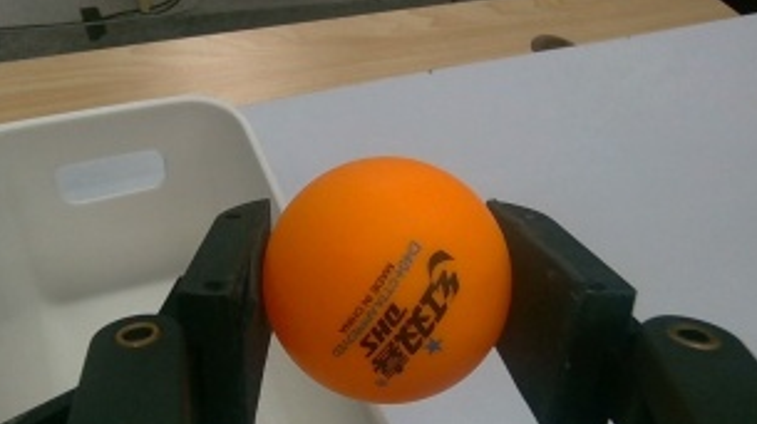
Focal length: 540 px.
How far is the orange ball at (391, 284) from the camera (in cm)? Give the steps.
Real size ~ 4.0 cm
Opposite edges: (300, 193), (472, 365)
Size in the image = sqrt((472 - 300)**2 + (365 - 193)**2) = 243 px
Depth = focal length * real size / size in the image = 540 * 4.0 / 243 = 8.9 cm
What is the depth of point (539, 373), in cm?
8.3
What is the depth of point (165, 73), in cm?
38.3
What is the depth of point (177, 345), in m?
0.07
